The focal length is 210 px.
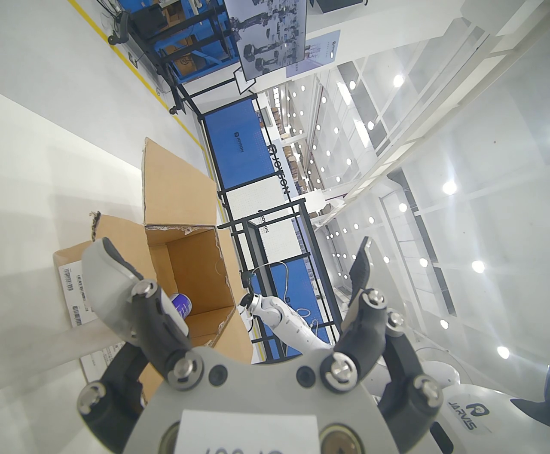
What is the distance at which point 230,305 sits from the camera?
1.853 feet

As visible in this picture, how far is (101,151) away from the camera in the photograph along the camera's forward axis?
1.460ft

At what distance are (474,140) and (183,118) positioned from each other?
194.28 inches

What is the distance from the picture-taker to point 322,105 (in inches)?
213.12

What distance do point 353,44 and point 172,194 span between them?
13.949ft

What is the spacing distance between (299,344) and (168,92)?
3.229 m

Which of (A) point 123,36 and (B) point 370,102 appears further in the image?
(B) point 370,102

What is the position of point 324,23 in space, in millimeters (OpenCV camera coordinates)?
(855, -2897, 2684)

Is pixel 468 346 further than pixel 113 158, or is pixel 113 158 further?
pixel 468 346

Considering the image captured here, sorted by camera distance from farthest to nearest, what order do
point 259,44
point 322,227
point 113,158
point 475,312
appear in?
1. point 322,227
2. point 475,312
3. point 259,44
4. point 113,158

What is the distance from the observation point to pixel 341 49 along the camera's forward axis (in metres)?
3.119

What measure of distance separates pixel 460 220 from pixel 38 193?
215.77 inches

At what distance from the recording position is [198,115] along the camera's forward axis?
3.594 m

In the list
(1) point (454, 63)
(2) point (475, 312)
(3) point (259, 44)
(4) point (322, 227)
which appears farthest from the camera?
(4) point (322, 227)

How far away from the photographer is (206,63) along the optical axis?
9.219 ft

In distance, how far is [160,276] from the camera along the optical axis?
51.5 cm

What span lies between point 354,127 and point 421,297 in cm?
438.1

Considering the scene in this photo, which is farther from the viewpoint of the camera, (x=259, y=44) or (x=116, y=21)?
(x=259, y=44)

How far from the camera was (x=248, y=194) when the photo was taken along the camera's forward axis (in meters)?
3.432

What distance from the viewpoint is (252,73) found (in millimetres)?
2603

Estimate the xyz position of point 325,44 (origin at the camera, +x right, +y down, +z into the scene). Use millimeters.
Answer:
(954, -2819, 2964)

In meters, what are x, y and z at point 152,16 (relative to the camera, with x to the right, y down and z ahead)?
(-1.018, -1.973, 1.728)

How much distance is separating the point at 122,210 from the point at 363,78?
219.44 inches
